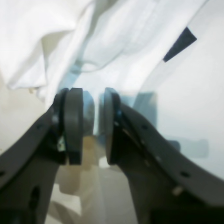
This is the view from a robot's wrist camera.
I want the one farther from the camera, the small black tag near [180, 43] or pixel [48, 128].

The small black tag near [180, 43].

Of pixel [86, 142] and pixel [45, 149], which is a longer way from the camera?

Pixel [86, 142].

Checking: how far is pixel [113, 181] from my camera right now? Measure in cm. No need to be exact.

15 centimetres.

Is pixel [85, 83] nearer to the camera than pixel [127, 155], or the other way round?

Pixel [127, 155].

